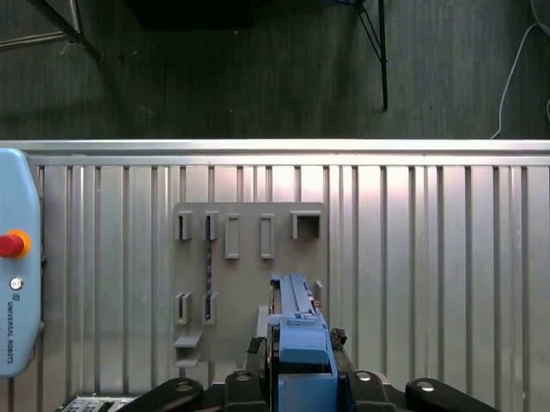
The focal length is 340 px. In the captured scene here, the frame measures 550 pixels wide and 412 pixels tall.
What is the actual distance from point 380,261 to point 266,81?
1.008m

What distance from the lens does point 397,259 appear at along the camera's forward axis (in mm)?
471

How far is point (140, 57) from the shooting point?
1.294m

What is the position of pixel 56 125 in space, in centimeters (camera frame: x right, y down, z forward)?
(-83.2, -32.6, 128.9)

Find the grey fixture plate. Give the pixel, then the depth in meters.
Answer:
(250, 258), 0.458 meters

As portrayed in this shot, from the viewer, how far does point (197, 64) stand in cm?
129.2

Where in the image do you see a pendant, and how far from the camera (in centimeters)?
[17,258], 42.6 centimeters

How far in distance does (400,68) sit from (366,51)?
143 mm

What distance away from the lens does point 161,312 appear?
18.35 inches

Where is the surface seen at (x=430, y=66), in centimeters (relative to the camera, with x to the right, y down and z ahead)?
(60.1, -55.6, 129.8)

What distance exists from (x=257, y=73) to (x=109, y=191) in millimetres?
975

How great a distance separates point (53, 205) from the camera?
46.7 centimetres

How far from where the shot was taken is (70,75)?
1294 mm

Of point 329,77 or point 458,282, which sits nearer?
point 458,282

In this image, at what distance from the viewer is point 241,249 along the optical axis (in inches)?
18.02

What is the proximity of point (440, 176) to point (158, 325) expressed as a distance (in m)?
0.444

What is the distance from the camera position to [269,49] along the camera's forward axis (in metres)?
1.292

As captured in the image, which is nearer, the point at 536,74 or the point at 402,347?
the point at 402,347

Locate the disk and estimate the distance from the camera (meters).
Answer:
(296, 322), 0.149 meters
